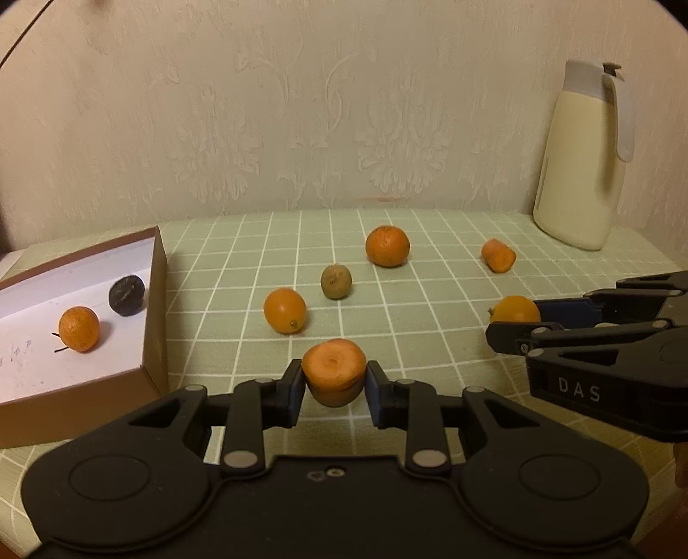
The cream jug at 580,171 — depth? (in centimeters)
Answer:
The depth is 30.9 cm.
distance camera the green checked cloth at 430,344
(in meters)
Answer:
Around 0.227 m.
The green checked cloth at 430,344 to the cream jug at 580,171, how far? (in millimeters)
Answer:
It's about 328 mm.
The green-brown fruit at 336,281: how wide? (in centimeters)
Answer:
roughly 2.6 cm
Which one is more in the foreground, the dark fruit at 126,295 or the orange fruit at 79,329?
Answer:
The orange fruit is closer to the camera.
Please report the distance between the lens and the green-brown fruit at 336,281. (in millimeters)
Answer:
I'd say 260 mm.
